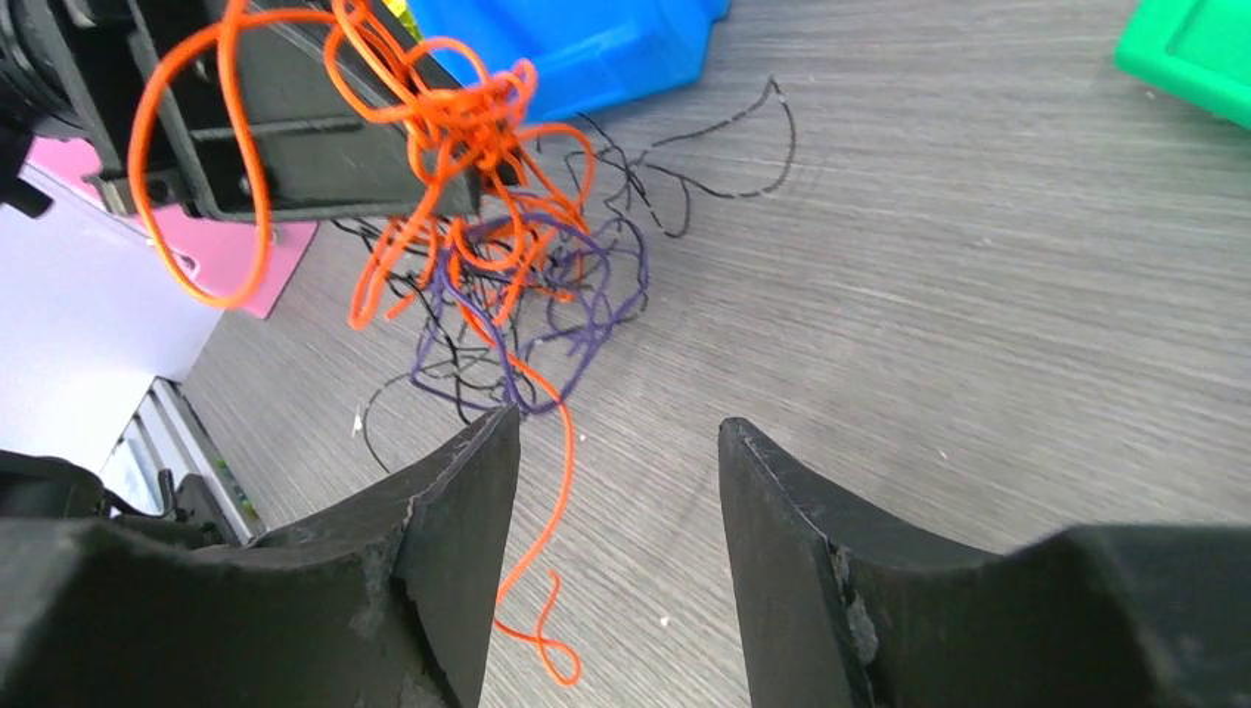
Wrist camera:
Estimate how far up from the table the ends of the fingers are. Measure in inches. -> 4.7 inches
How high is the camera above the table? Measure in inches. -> 9.2 inches
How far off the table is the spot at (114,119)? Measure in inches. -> 8.2 inches
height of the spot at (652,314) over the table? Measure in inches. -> 0.0 inches
